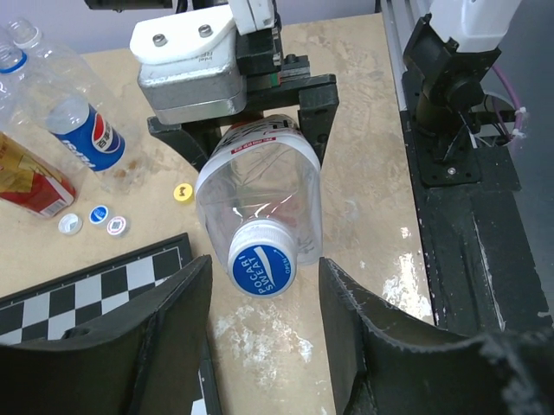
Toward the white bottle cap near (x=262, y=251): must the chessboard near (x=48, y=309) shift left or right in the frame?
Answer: right
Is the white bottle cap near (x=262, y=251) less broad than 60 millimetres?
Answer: Yes.
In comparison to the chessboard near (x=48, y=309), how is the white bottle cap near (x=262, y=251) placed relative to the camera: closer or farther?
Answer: closer
